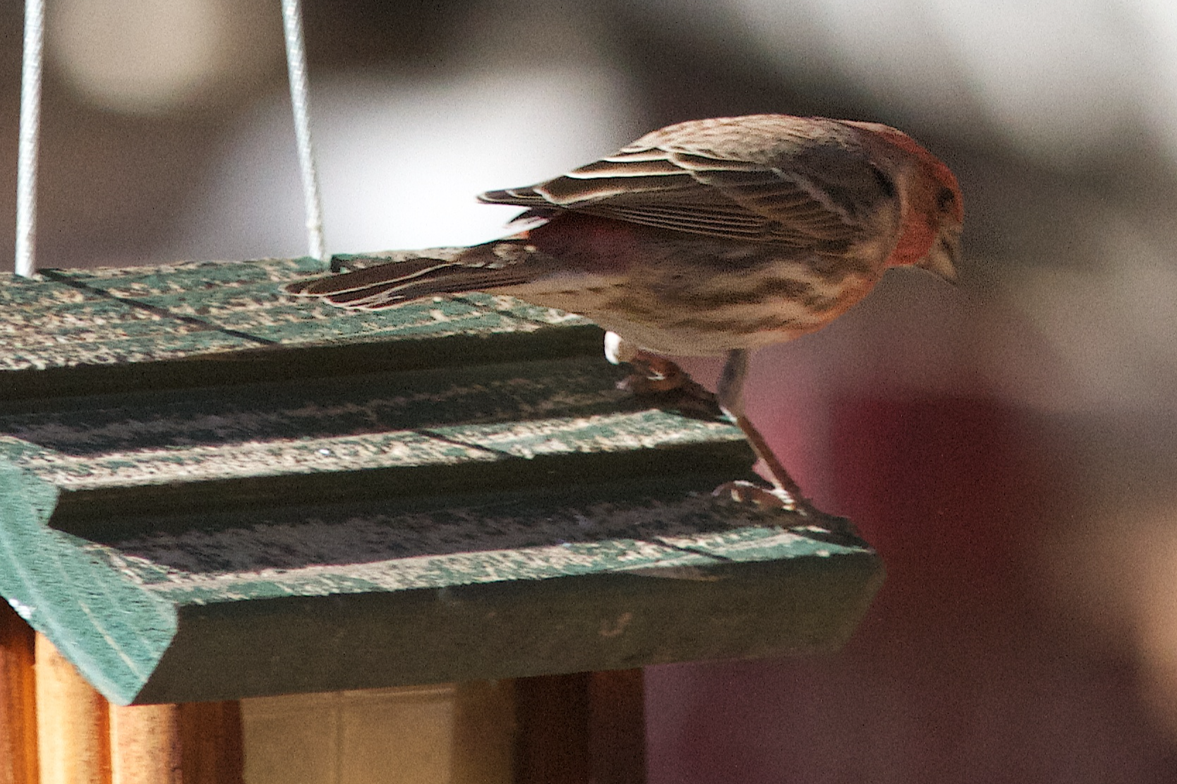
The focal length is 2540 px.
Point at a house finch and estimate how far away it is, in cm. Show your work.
Location: (706, 241)
Endpoints: (287, 288), (960, 204)
Apparent span = √((960 - 287)² + (288 - 204)²) = 678 px
True span ≈ 13.2 cm
Distance from the camera = focal length · true span / apparent span = 2540 · 13.2 / 678 = 49.5 cm
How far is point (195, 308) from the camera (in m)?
0.47
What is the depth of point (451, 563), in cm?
40.2
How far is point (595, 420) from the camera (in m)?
0.45
